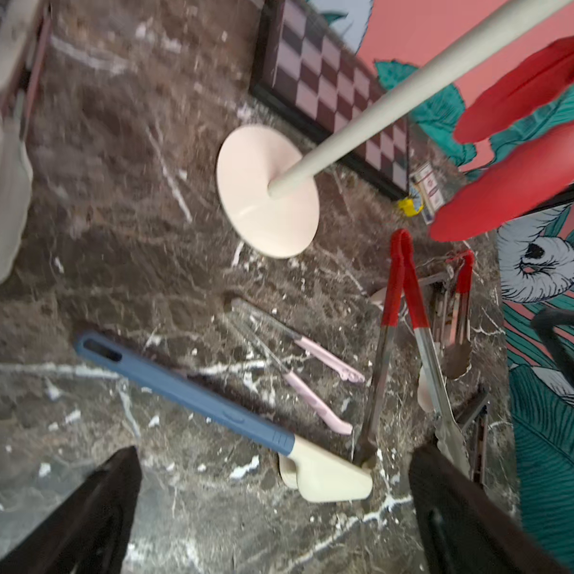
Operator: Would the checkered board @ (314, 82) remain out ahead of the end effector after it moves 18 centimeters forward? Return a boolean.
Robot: true
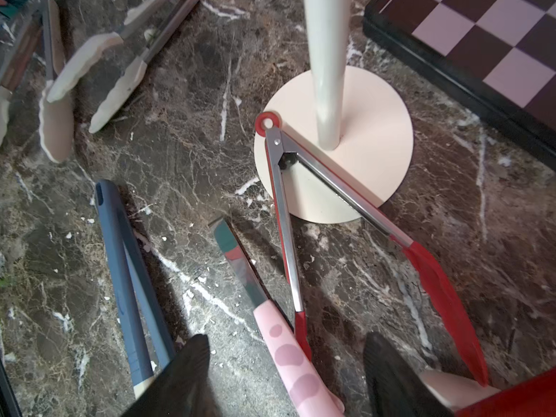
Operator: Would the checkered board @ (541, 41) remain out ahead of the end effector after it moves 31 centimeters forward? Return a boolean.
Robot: false
